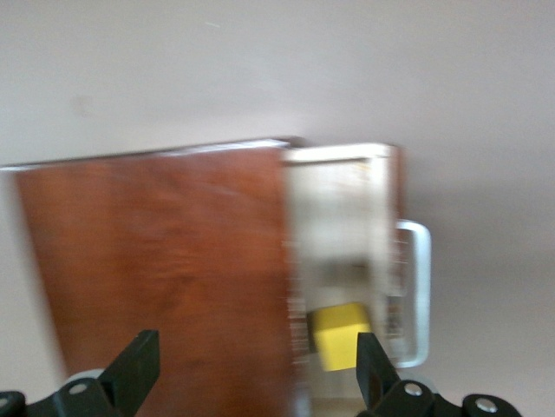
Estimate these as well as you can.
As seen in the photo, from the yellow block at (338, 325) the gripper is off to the left.
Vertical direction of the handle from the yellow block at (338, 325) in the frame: up
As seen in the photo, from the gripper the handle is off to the right.
